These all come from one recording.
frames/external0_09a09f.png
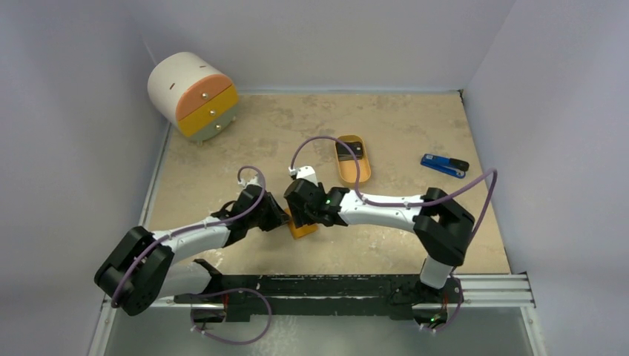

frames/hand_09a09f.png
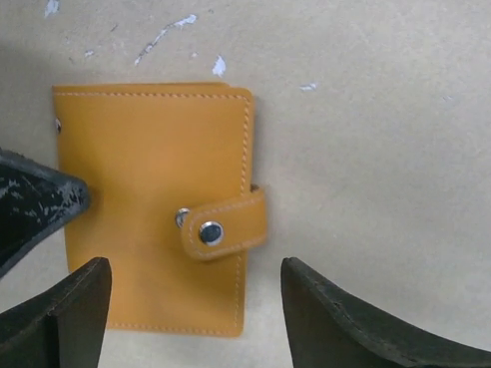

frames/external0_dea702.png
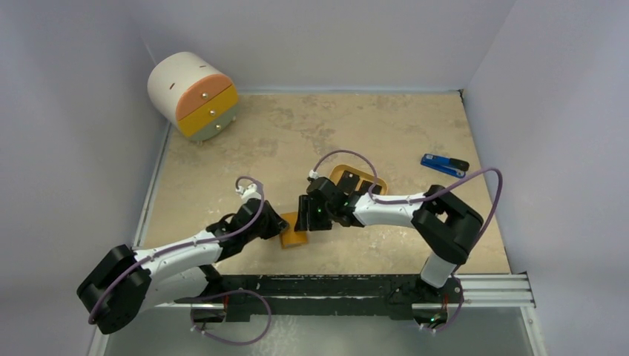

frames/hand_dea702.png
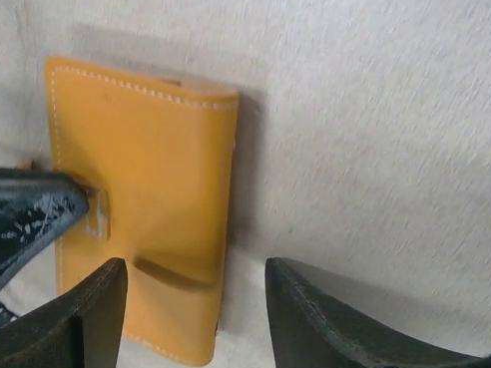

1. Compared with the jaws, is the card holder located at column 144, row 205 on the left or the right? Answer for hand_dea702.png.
To reach the card holder located at column 144, row 205, the hand has to go left.
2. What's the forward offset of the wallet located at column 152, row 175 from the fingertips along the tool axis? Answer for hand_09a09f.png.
The approach-axis offset between the TCP and the wallet located at column 152, row 175 is 1.6 inches.
